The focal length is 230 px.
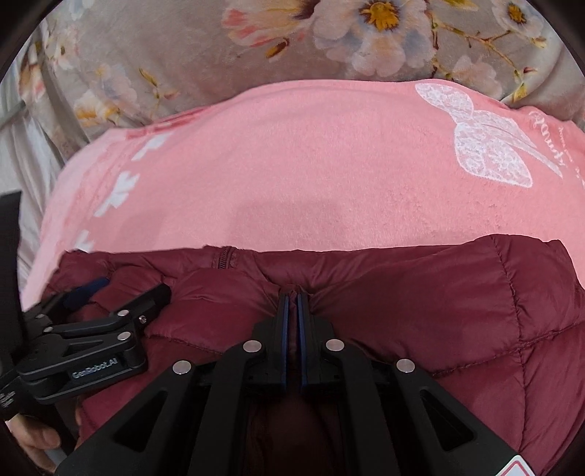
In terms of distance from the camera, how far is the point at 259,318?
0.114 metres

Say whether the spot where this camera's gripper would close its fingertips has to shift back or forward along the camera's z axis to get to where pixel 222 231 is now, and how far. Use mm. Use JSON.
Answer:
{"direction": "forward", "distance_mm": 61}

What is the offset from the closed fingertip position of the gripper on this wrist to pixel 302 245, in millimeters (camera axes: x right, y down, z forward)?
(5, -36, 32)

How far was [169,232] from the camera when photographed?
0.697 ft

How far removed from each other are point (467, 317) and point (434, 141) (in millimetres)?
201

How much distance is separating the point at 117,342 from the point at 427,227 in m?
0.199

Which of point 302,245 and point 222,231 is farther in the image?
point 222,231

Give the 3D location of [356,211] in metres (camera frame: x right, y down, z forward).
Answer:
(0.048, -0.026, 0.166)

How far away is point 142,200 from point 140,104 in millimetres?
334

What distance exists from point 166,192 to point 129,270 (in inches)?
5.35

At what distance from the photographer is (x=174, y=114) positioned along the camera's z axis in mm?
422

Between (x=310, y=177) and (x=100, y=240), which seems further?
(x=100, y=240)

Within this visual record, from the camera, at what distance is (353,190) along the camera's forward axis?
179mm

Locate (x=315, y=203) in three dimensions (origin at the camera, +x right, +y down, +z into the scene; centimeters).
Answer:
(1.8, -3.4, 18.2)

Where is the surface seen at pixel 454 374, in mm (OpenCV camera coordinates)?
(69, 55, 67)

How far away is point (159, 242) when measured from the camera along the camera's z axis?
20.7 centimetres

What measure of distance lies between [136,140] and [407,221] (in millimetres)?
592

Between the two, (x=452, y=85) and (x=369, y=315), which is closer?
(x=369, y=315)

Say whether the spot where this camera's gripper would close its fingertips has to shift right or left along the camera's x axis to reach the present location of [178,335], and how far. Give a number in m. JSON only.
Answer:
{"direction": "left", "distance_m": 0.064}

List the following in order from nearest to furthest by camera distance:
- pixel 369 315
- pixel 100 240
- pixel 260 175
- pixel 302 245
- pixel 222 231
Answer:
pixel 369 315, pixel 302 245, pixel 222 231, pixel 260 175, pixel 100 240

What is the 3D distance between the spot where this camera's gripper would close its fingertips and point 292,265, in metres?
0.026

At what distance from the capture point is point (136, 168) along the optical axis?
346 mm

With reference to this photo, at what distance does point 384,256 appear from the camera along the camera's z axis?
0.403ft

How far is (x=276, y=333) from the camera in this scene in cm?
8.9

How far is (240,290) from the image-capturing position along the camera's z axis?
0.126 m

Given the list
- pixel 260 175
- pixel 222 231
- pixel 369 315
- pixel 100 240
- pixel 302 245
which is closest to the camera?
pixel 369 315

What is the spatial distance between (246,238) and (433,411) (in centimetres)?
16.6
